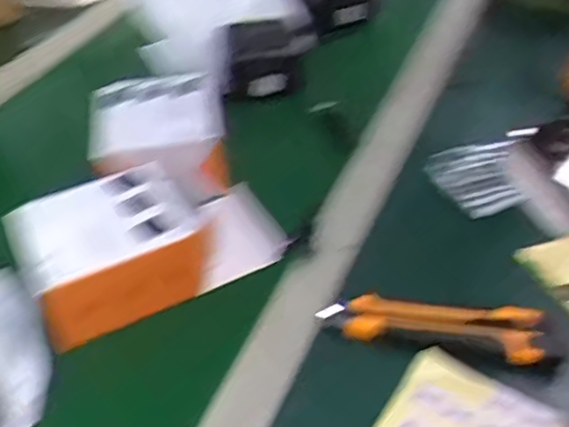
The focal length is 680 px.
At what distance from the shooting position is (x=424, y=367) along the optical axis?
0.45m

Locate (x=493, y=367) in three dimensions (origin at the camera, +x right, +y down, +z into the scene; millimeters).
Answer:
(138, 102, 448)

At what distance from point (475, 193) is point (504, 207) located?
0.088 ft

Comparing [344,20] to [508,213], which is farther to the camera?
[344,20]

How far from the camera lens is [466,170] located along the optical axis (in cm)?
59.3

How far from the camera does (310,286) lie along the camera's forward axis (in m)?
0.50

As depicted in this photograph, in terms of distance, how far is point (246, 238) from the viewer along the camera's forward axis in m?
0.55

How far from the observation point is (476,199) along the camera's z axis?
57.4 cm

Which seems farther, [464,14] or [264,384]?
[464,14]

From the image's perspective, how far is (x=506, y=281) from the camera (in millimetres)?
502

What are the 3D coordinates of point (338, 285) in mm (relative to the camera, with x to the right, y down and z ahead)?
(41, 54, 511)

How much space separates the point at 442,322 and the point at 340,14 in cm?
48.6

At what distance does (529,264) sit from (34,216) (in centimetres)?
36.9

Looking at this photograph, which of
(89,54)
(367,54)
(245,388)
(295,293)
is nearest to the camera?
(245,388)

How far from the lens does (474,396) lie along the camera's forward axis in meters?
0.43

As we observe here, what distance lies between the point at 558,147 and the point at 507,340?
1.128 feet

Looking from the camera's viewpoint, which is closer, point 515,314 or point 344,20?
point 515,314

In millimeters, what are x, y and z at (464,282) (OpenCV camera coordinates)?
(139, 53, 522)

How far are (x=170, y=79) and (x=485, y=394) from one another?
15.18 inches

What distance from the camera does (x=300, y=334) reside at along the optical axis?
18.64 inches

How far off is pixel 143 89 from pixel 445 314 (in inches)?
13.46

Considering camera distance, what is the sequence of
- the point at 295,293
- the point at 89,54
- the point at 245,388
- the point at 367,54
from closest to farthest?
the point at 245,388
the point at 295,293
the point at 89,54
the point at 367,54

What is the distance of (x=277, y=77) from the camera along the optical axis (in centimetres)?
71.2
